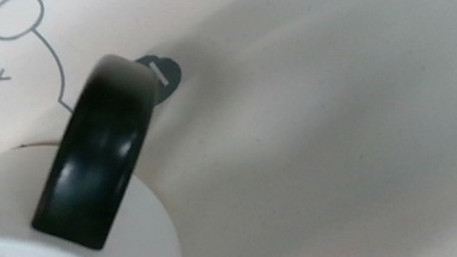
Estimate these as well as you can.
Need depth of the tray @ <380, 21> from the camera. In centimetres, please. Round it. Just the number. 18
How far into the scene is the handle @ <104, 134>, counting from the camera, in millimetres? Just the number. 113
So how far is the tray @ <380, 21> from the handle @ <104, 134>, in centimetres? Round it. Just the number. 11
